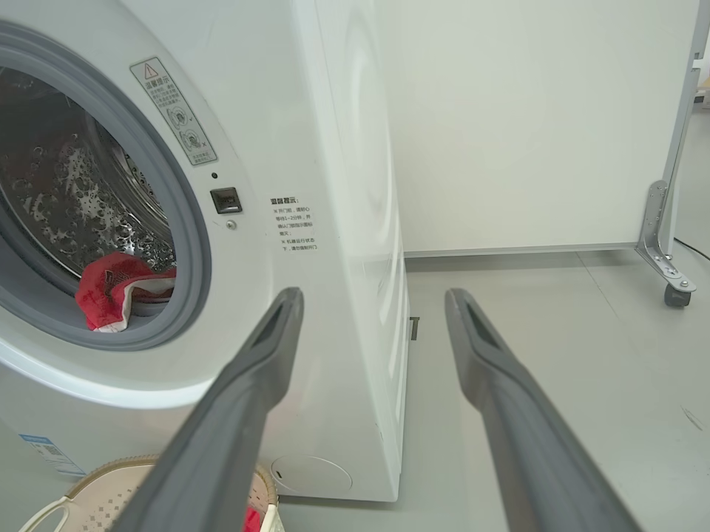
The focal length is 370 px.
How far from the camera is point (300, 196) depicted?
0.804 ft

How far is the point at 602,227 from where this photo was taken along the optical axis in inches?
31.05

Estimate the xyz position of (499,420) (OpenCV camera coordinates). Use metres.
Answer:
(0.027, 0.028, 0.066)

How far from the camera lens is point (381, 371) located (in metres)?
0.377

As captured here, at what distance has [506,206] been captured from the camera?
800 millimetres

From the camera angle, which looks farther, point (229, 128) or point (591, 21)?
point (591, 21)

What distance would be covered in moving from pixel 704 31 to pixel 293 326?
0.900m

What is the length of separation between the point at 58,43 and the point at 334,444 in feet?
1.344

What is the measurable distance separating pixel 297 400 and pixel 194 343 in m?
0.117

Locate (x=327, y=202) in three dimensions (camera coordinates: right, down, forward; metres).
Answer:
(-0.019, -0.042, 0.246)

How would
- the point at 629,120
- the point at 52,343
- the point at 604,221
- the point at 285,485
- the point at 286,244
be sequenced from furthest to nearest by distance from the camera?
1. the point at 604,221
2. the point at 629,120
3. the point at 285,485
4. the point at 52,343
5. the point at 286,244

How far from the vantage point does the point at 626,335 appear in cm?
64.7

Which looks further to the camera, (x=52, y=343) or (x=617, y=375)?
(x=617, y=375)

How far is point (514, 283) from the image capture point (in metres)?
0.841

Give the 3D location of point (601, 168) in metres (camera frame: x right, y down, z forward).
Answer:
(0.502, -0.198, 0.725)

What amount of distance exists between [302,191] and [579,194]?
73.3 cm

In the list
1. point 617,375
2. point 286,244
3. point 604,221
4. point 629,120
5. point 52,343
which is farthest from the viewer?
point 604,221

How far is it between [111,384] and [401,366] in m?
0.386

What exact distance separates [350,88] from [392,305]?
11.09 inches

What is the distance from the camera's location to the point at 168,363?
38.4cm

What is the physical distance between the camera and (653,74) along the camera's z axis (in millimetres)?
625

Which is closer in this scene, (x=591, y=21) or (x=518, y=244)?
(x=591, y=21)

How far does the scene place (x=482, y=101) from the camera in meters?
0.698
